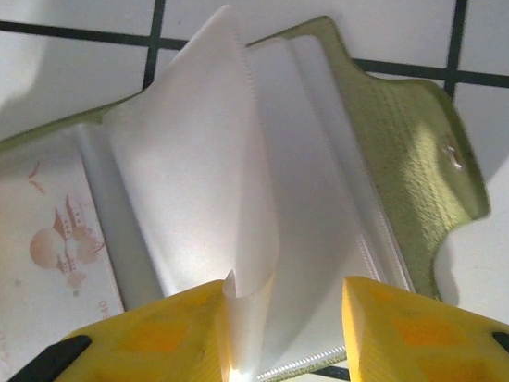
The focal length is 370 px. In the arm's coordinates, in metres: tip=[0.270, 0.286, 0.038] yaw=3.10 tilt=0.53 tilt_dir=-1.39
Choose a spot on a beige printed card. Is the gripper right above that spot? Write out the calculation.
Beige printed card: at (40, 248)
Where the gripper would land: (297, 276)
Gap right in the picture ≈ -0.085 m
Gap up in the picture ≈ 0.009 m
Picture right, in the arm's axes = (cos(yaw), sin(yaw)) = (cos(3.10), sin(3.10)) = (-0.999, 0.042)
Picture up, in the arm's axes = (-sin(yaw), cos(yaw)) = (-0.042, -0.999)
Move = gap right * picture right + gap up * picture up = -0.085 * (-0.999, 0.042) + 0.009 * (-0.042, -0.999) = (0.085, -0.013) m
Goal = tip + move = (0.270, 0.286) + (0.085, -0.013) = (0.355, 0.273) m
Distance to move = sqrt(0.085^2 + (-0.013)^2) = 0.086 m
Lined up (within 0.02 m)? 0.086 >= 0.02, so no
